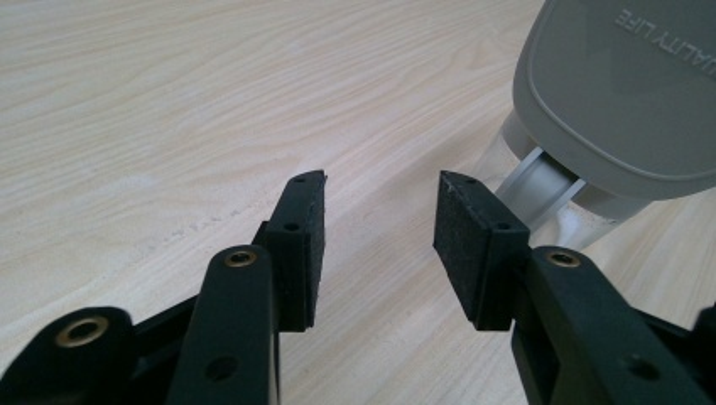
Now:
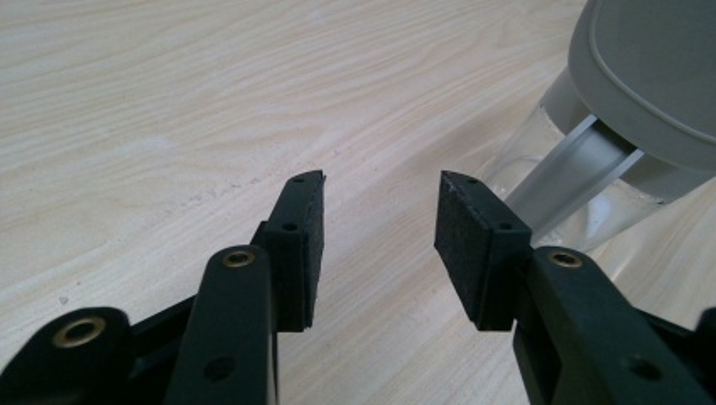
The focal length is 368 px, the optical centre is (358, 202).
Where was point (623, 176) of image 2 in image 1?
[574, 200]
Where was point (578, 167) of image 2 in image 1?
[529, 196]
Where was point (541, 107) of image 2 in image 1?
[501, 134]
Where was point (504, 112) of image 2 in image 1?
[476, 132]
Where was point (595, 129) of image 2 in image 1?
[543, 159]
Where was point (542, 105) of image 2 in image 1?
[502, 133]
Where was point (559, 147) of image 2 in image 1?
[513, 175]
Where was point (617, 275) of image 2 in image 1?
hidden
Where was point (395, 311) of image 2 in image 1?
[371, 334]
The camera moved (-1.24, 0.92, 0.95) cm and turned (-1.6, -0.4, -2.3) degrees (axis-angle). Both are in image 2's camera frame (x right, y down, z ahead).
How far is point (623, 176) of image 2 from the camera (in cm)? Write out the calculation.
Match in image 1: (574, 200)
Lens distortion: small
With the camera's turn undone = (574, 200) rotated by (1.6, 0.4, 2.3) degrees = (578, 198)
Parallax in x = 578 - 623 = -45 px
Pixels from centre = 578 - 358 = 220 px
Depth = (focal length · move right - pixels from centre · move ahead) / parallax = (368 · (-1.24) - 220 · 0.95) / (-45) = (-456.32 - 209) / (-45) = -665.32 / (-45) = 14.8 cm
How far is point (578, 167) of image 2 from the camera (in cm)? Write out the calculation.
Match in image 1: (529, 196)
Lens distortion: small
With the camera's turn undone = (529, 196) rotated by (1.6, 0.4, 2.3) degrees = (533, 193)
Parallax in x = 533 - 578 = -45 px
Pixels from centre = 533 - 358 = 175 px
Depth = (focal length · move right - pixels from centre · move ahead) / parallax = (368 · (-1.24) - 175 · 0.95) / (-45) = (-456.32 - 166.25) / (-45) = -622.57 / (-45) = 13.8 cm
